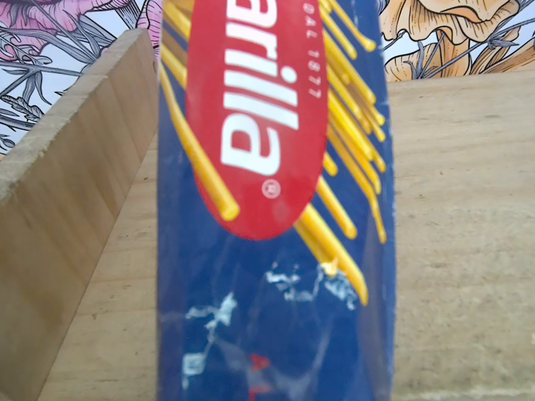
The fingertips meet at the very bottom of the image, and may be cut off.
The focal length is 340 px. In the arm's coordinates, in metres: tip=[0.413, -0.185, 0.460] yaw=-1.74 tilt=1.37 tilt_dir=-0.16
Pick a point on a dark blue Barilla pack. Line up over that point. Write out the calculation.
Dark blue Barilla pack: at (267, 161)
Spot straight below the gripper: (276, 385)
Offset right in the picture ~ 0.003 m
Offset up in the picture ~ 0.015 m
Picture right, in the arm's axes = (cos(yaw), sin(yaw)) = (cos(-1.74), sin(-1.74)) = (-0.168, -0.986)
Picture up, in the arm's axes = (-sin(yaw), cos(yaw)) = (0.986, -0.168)
Move = offset right * picture right + offset up * picture up = 0.003 * (-0.168, -0.986) + 0.015 * (0.986, -0.168) = (0.014, -0.005) m
Target = tip + move = (0.413, -0.185) + (0.014, -0.005) = (0.427, -0.190) m
Length of the move = sqrt(0.014**2 + (-0.005)**2) = 0.015 m
Lined up to begin with (within 0.02 m)? 0.015 < 0.02, so yes
